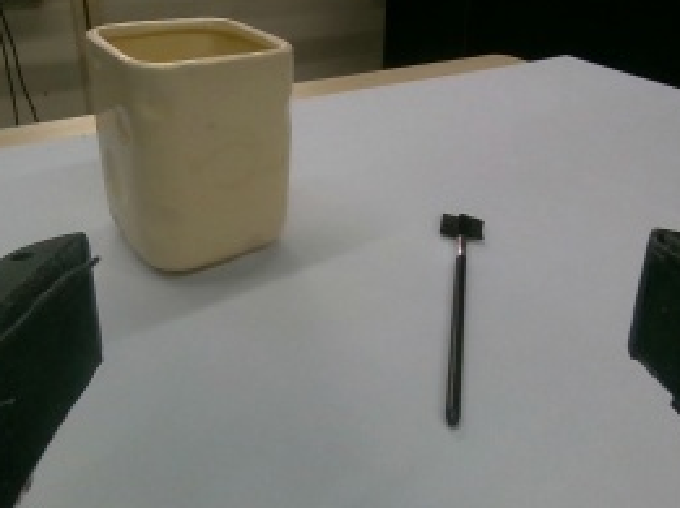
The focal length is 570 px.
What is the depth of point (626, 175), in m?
0.42
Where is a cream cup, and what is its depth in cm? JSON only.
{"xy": [191, 139], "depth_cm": 24.8}
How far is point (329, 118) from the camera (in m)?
0.49
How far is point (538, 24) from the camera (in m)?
1.35
